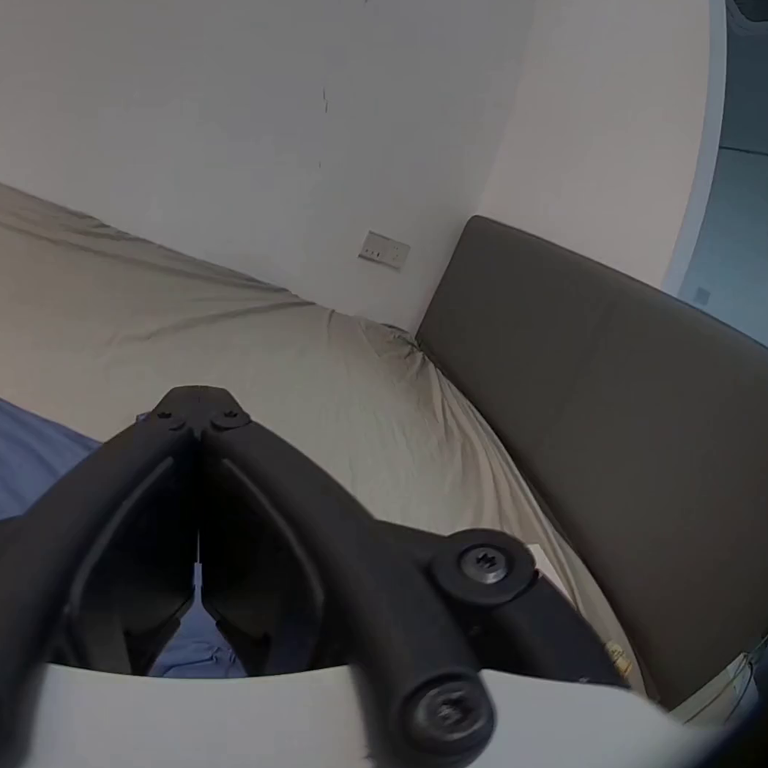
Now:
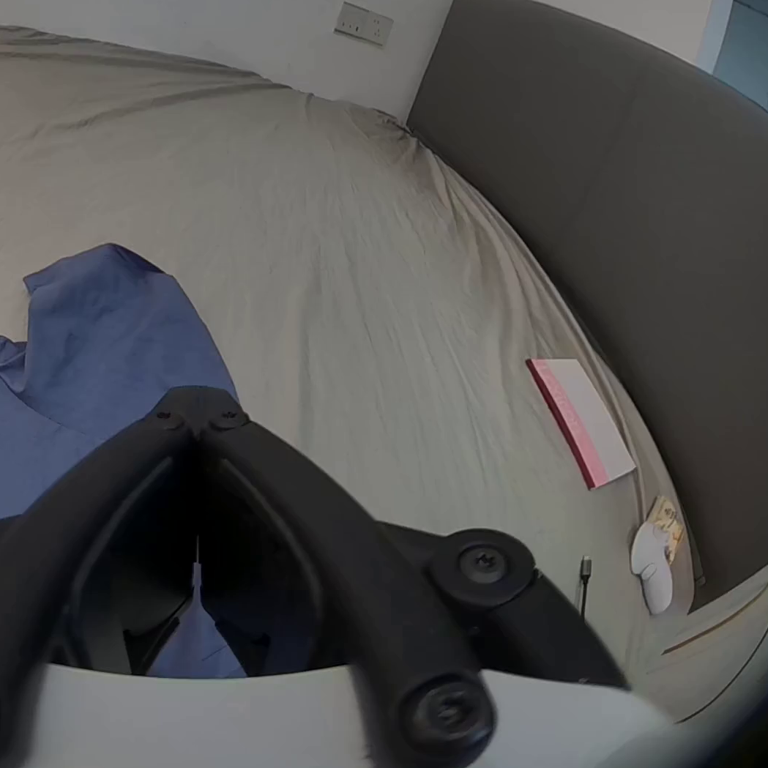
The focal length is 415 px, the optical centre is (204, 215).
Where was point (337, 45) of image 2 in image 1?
[360, 268]
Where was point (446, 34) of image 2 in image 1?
[455, 258]
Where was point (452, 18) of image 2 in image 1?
[462, 244]
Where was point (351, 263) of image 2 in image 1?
[352, 475]
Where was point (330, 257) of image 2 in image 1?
[336, 470]
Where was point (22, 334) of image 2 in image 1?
hidden
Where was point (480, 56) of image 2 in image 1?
[482, 282]
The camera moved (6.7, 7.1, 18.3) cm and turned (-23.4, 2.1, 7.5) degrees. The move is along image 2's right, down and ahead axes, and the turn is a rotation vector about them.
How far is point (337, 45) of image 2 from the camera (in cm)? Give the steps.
Same point in image 1: (360, 268)
Lens distortion: too large to triangulate
Estimated depth ≈ 116.5 cm
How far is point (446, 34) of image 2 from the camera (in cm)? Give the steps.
Same point in image 1: (455, 258)
Lens distortion: too large to triangulate
Estimated depth ≈ 106.2 cm
